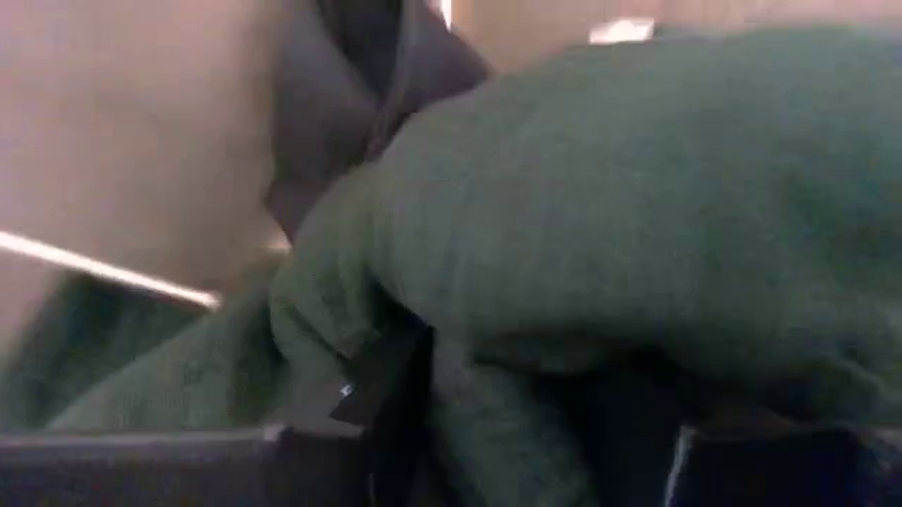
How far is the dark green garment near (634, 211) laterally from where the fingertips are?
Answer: Right 1.5 cm
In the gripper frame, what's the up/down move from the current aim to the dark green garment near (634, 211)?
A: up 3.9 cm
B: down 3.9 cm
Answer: A
